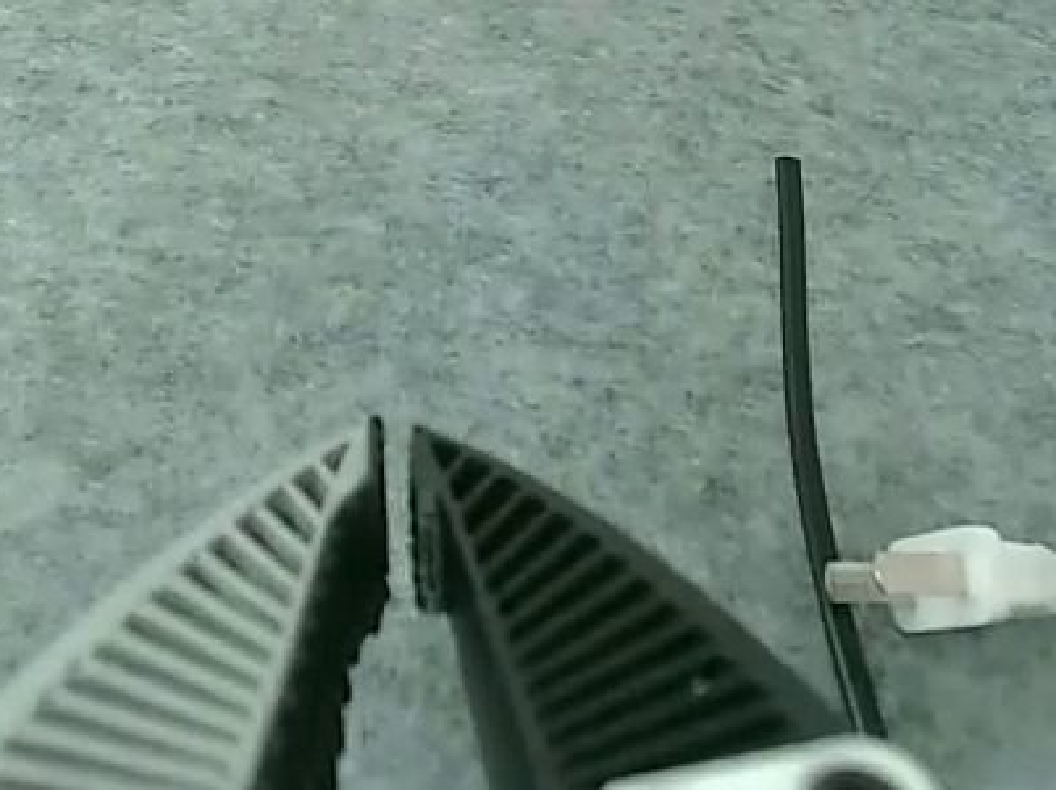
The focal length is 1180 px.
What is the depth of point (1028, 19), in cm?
33.7
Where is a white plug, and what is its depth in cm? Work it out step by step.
Location: (949, 578)
Endpoints: (977, 526), (992, 622)
Size in the image = √((992 - 977)² + (622 - 526)²) = 97 px
True size ≈ 1.4 cm
Depth = focal length · true size / size in the image = 1180 · 1.4 / 97 = 17.0 cm
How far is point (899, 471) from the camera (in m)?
0.219
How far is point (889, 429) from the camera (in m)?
0.226
